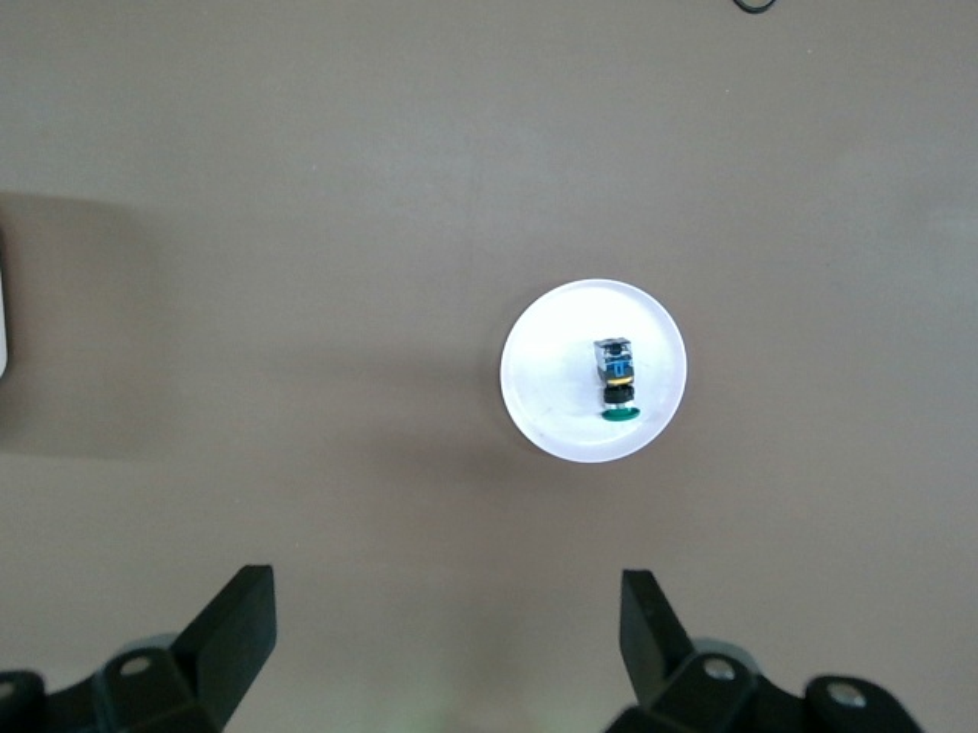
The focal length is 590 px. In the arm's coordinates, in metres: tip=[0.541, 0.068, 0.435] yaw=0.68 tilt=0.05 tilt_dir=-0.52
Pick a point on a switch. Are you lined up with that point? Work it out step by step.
Switch: at (615, 379)
Spot straight below the gripper: (470, 359)
Error right in the picture ≈ 0.139 m
Error up in the picture ≈ -0.016 m
Picture right, in the arm's axes = (cos(yaw), sin(yaw)) = (cos(0.68), sin(0.68)) = (0.778, 0.629)
Picture up, in the arm's axes = (-sin(yaw), cos(yaw)) = (-0.629, 0.778)
Move = error right · picture right + error up · picture up = 0.139 · (0.778, 0.629) + (-0.016) · (-0.629, 0.778) = (0.118, 0.075) m
New position = tip + move = (0.541, 0.068) + (0.118, 0.075) = (0.659, 0.143) m
Length of the move = √(0.118² + 0.075²) = 0.140 m
Lined up (within 0.02 m)? 0.140 ≥ 0.02, so no
